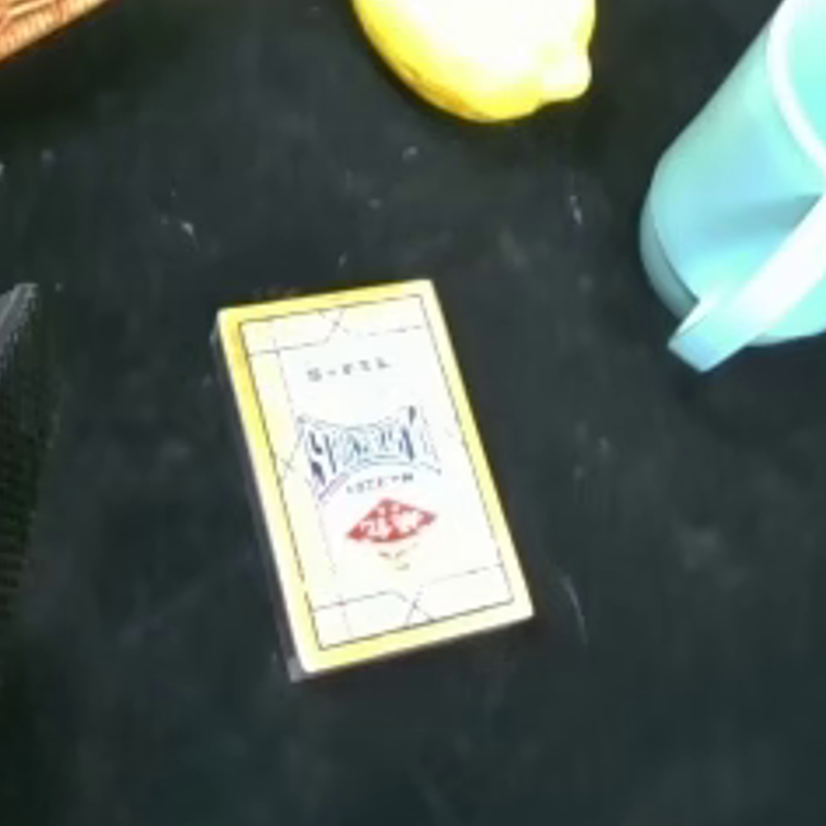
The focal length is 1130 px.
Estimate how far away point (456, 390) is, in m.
0.309
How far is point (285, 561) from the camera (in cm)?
27.9
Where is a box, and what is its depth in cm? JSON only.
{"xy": [372, 477], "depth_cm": 29.3}
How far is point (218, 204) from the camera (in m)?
0.336
